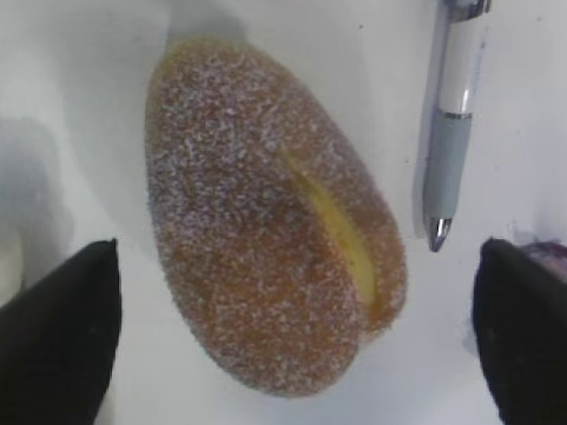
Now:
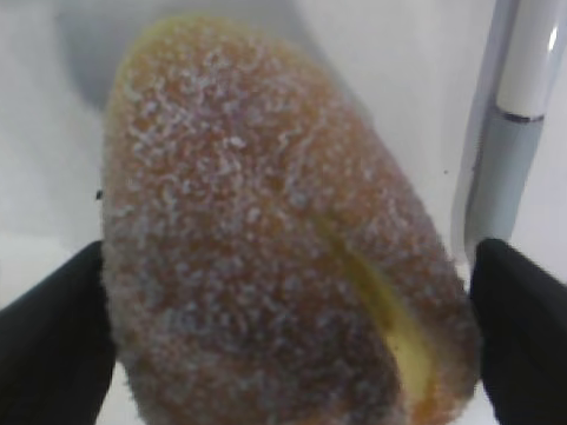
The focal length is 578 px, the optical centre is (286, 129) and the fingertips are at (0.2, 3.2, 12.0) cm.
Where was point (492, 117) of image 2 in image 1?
[436, 119]
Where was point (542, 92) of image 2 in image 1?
[468, 97]
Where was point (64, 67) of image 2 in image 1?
[134, 75]
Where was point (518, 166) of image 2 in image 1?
[456, 152]
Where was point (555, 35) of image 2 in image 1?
[474, 57]
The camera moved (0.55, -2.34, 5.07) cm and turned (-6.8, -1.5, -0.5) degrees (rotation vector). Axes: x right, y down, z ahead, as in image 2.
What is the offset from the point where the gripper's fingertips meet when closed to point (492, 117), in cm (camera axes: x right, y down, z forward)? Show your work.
In image 1: (436, 119)
Lens distortion: small
Corrected for the turn = (436, 119) rotated by (6.8, 1.5, 0.5) degrees = (454, 51)
Shift in y = 51 − 117 = -66 px
Pixels from centre = 51 − 129 = -78 px
Depth = (focal length × move down − pixels from centre × move ahead) ÷ shift = (578 × (-2.34) − (-78) × 5.07) ÷ (-66) = (-1352.52 − (-395.46)) ÷ (-66) = -957.06 ÷ (-66) = 14.5 cm
Right of the camera = (x − centre x) × depth ÷ focal length = (492 − 286) × 14.5 ÷ 578 = 5.2 cm
Down from the camera = (y − centre y) × depth ÷ focal length = (117 − 129) × 14.5 ÷ 578 = -0.3 cm
Offset = (right, down, depth) − fingertips = (5.2, -0.3, 14.5) − (0.2, 3.2, 12.0) = (5.0, -3.5, 2.5) cm
If I closed now, would that point be between the fingertips? no
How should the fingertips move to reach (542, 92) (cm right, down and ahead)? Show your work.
In image 1: (468, 97)
Lens distortion: small
Corrected for the turn = (468, 97) rotated by (6.8, 1.5, 0.5) degrees = (488, 29)
Shift in y = 29 − 92 = -63 px
Pixels from centre = 29 − 129 = -100 px
Depth = (focal length × move down − pixels from centre × move ahead) ÷ shift = (578 × (-2.34) − (-100) × 5.07) ÷ (-63) = (-1352.52 − (-507)) ÷ (-63) = -845.52 ÷ (-63) = 13.4 cm
Right of the camera = (x − centre x) × depth ÷ focal length = (542 − 286) × 13.4 ÷ 578 = 5.9 cm
Down from the camera = (y − centre y) × depth ÷ focal length = (92 − 129) × 13.4 ÷ 578 = -0.9 cm
Offset = (right, down, depth) − fingertips = (5.9, -0.9, 13.4) − (0.2, 3.2, 12.0) = (5.7, -4.1, 1.4) cm
If I closed now, would that point be between the fingertips? no
